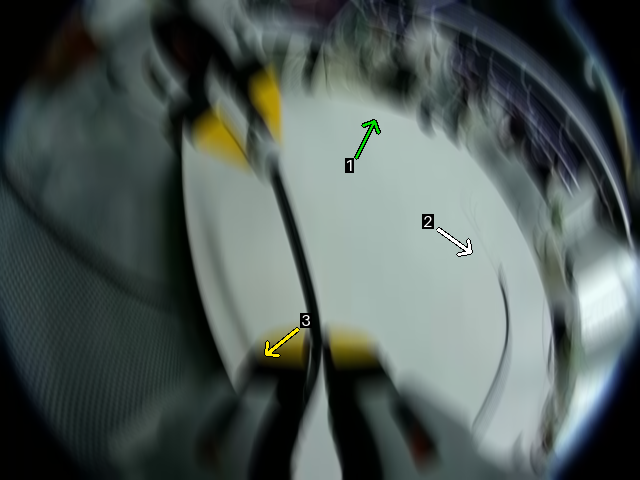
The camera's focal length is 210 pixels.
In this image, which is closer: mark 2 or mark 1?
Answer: mark 2
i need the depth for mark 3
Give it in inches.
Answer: 3.1
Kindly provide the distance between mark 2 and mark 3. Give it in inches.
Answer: 17.4
